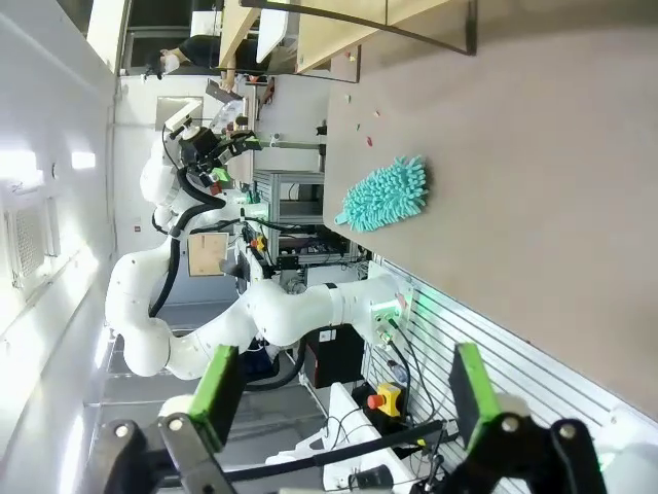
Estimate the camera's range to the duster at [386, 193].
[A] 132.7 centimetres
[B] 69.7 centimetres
B
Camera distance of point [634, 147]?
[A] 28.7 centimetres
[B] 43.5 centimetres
A
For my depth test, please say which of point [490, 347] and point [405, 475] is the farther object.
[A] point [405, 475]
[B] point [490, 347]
A
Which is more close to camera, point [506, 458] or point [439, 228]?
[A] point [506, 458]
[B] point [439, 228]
A
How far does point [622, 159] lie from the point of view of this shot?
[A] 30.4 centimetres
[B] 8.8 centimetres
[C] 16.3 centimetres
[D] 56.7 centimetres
A
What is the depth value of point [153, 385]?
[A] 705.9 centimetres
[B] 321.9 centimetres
B
